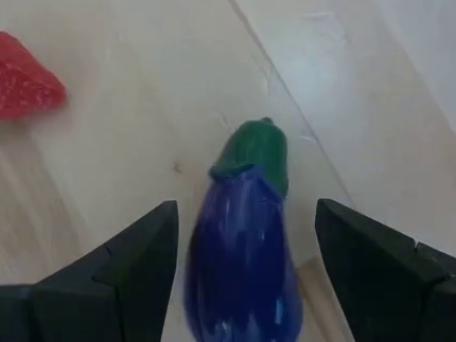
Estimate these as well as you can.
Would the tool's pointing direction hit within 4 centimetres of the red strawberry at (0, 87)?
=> no
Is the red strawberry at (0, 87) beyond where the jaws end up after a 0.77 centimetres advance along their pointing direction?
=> yes
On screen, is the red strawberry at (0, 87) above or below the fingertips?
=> above
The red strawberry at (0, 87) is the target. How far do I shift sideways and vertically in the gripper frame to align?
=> left: 8.2 centimetres; up: 3.7 centimetres
